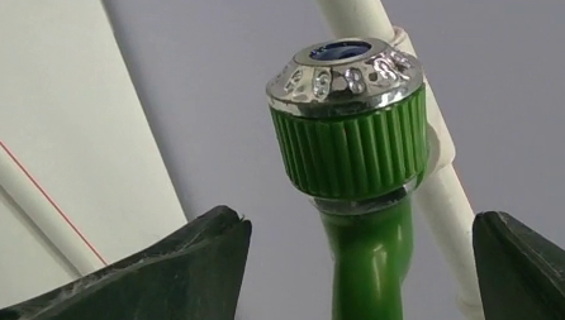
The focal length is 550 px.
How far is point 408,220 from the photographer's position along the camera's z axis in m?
0.142

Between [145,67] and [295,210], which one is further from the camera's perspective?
[145,67]

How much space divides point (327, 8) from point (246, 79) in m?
0.521

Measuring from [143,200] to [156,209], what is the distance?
0.079ft

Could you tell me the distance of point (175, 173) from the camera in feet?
2.572

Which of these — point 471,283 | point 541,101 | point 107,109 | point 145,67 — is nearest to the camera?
point 471,283

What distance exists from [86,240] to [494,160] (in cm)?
45.5

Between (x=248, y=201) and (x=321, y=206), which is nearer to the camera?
(x=321, y=206)

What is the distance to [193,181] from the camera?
0.775 metres

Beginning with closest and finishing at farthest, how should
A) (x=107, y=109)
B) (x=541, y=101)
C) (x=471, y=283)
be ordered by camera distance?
1. (x=471, y=283)
2. (x=541, y=101)
3. (x=107, y=109)

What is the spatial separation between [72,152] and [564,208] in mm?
552

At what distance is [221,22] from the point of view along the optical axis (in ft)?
2.413

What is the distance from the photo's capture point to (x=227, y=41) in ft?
2.411

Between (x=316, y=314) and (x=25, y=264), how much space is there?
1.167ft

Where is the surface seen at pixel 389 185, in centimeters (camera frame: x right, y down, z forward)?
(2.6, 0.6, 12.8)

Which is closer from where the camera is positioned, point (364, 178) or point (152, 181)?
point (364, 178)

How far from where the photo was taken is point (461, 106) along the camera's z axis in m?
0.628

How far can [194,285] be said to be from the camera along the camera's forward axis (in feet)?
0.343

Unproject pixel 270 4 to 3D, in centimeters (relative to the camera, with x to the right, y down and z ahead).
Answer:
(-1.3, -20.0, 70.7)

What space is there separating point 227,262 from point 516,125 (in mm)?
560

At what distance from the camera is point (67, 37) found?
693 mm

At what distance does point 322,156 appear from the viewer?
126mm

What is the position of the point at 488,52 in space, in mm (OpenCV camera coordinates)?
(241, -126, 610)
